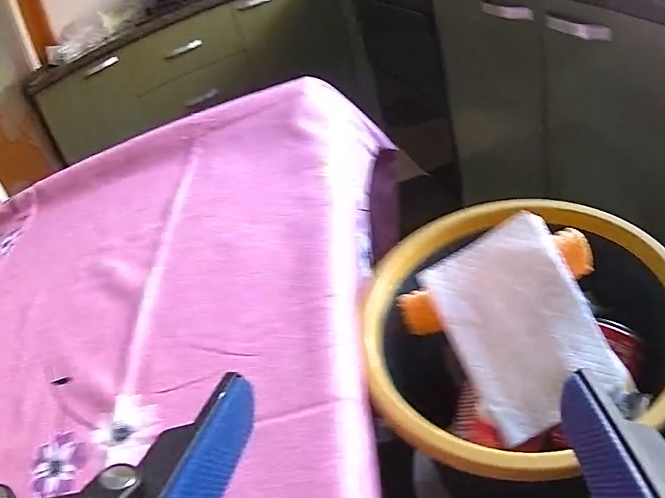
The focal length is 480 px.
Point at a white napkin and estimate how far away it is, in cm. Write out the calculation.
Pixel: (519, 323)
Edges: (463, 364), (584, 296)
Size in the image = sqrt((584 - 463)**2 + (364 - 296)**2) = 139 px
True size ~ 8.9 cm
Distance = focal length * true size / size in the image = 480 * 8.9 / 139 = 30.7 cm
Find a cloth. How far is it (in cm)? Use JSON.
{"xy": [201, 249], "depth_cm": 34.0}
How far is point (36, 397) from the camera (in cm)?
25.2
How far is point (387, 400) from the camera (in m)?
0.27
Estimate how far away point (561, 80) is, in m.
0.69
